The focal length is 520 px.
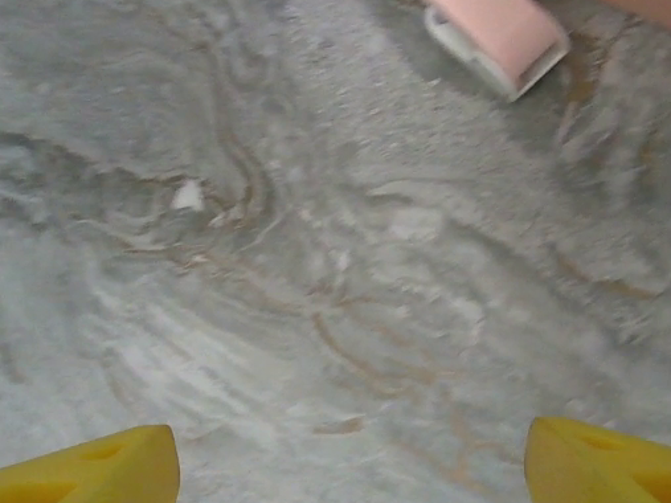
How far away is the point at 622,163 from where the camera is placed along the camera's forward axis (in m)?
0.187

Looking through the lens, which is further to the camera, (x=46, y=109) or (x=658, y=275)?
(x=46, y=109)

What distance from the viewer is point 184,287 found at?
275 mm

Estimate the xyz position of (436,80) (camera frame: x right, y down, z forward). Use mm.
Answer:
(45, -76, 229)

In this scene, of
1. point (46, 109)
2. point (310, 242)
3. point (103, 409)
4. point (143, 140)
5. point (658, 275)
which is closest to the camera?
point (658, 275)

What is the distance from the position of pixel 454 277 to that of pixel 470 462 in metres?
0.071

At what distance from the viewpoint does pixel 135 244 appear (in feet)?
0.980

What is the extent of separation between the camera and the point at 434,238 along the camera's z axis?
0.215 meters

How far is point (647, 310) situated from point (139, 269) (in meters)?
0.248

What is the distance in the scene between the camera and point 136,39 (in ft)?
1.096

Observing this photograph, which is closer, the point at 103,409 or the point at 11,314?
the point at 103,409

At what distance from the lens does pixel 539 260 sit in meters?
0.194

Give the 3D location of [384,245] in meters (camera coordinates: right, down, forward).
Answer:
(0.021, -0.003, 0.225)

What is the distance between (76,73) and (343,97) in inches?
8.60

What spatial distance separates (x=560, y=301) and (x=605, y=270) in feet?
0.062

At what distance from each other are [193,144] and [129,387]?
0.451ft

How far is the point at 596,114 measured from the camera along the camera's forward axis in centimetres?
19.4

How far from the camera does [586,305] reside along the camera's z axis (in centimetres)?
18.4

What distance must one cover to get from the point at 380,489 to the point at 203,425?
9.5 centimetres

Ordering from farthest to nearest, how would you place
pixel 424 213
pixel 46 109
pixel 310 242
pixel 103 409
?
pixel 46 109 > pixel 103 409 > pixel 310 242 > pixel 424 213

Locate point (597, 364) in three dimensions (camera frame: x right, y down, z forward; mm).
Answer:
(92, 40, 178)

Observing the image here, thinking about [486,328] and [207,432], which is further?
[207,432]

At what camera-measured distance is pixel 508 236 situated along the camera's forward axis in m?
0.201
